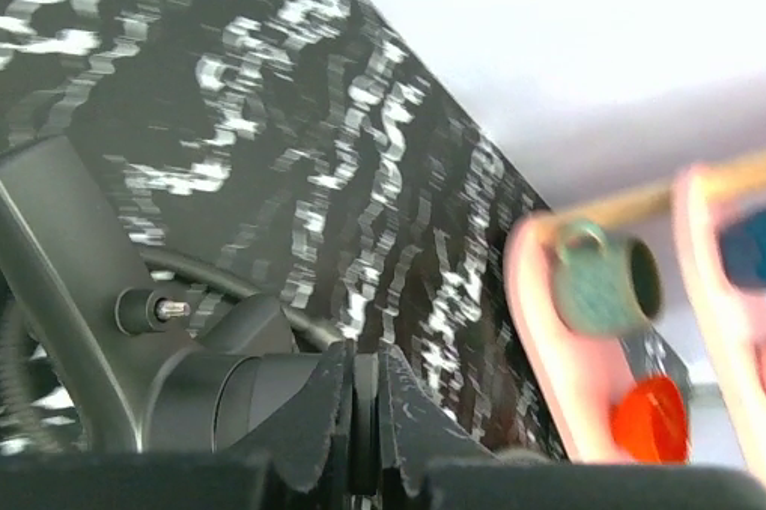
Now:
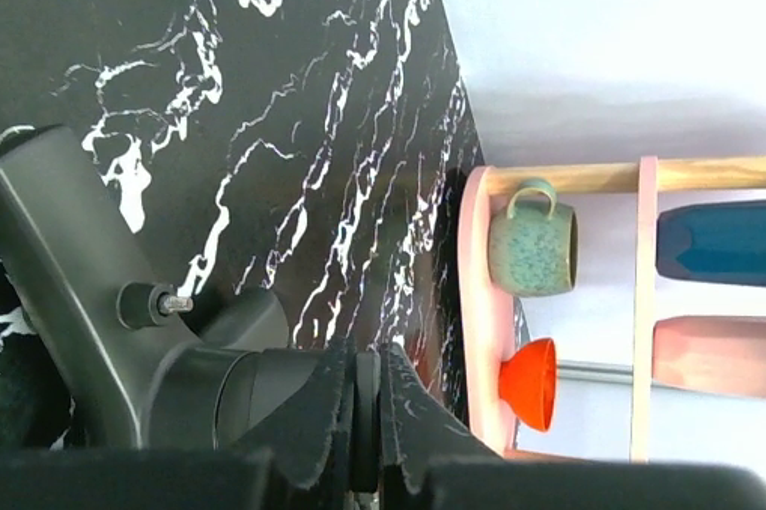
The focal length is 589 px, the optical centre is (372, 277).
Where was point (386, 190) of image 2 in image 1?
[394, 281]
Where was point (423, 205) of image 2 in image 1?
[454, 278]
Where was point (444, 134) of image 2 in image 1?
[471, 201]
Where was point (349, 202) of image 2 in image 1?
[345, 306]
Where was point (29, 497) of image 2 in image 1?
on the gripper
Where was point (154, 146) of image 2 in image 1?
hidden
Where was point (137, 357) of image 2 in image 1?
moved
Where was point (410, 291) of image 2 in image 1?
[453, 365]
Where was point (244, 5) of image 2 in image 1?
[183, 191]
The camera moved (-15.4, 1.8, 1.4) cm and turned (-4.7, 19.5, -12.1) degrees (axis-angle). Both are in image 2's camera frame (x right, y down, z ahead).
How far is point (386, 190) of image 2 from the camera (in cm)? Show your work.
In image 1: (394, 281)
Lens distortion: small
With the camera's turn undone = (394, 281) rotated by (4.7, -19.5, 12.1) degrees = (193, 214)
Disparity in x = 193 - 386 = -193 px
Pixels from centre = 193 - 372 = -179 px
Depth = (focal length * move right - pixels from centre * move ahead) / disparity = (589 * (-15.4) - (-179) * 1.4) / (-193) = (-9070.6 - (-250.6)) / (-193) = -8820 / (-193) = 45.7 cm
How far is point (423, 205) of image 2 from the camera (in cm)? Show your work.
In image 1: (454, 278)
Lens distortion: small
With the camera's turn undone = (454, 278) rotated by (4.7, -19.5, 12.1) degrees = (256, 225)
Disparity in x = 256 - 423 = -167 px
Pixels from centre = 256 - 372 = -116 px
Depth = (focal length * move right - pixels from centre * move ahead) / disparity = (589 * (-15.4) - (-116) * 1.4) / (-167) = (-9070.6 - (-162.4)) / (-167) = -8908.2 / (-167) = 53.3 cm
